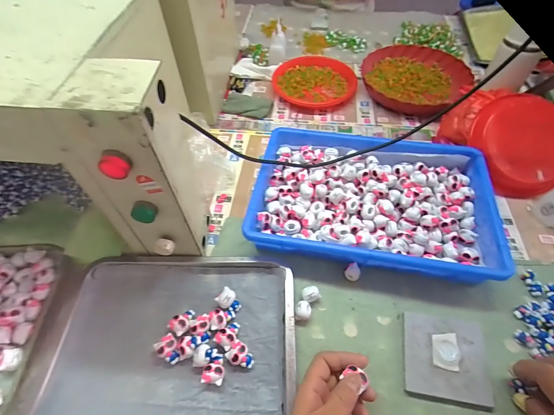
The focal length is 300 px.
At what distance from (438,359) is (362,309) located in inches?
4.13

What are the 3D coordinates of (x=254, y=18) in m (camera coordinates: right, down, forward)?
(-0.070, -0.574, 0.919)

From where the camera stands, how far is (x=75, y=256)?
0.462m

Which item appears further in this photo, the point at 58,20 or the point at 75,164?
the point at 58,20

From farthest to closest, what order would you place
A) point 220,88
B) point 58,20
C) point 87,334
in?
point 220,88, point 87,334, point 58,20

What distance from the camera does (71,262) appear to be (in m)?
0.467

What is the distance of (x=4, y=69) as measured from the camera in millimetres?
290

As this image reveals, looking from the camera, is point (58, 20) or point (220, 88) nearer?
point (58, 20)

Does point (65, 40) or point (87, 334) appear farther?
point (87, 334)

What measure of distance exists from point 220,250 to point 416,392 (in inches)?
12.68

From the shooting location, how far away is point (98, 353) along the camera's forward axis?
0.392 meters

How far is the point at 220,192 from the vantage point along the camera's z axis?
55.5 cm

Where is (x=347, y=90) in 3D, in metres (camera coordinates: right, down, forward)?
(0.165, -0.274, 0.709)

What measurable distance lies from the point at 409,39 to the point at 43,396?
1.042 metres

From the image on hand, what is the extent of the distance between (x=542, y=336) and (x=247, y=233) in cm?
39.9

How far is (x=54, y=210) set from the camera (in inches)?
20.41

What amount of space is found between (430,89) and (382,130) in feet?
0.596

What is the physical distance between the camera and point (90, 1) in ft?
1.243

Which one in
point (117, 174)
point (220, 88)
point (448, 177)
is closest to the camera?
point (117, 174)

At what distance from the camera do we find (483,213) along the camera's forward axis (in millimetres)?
457

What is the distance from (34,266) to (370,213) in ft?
1.712

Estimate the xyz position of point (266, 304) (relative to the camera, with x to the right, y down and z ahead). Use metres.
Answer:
(-0.015, 0.138, 0.434)

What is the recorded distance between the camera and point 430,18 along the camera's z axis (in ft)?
2.962
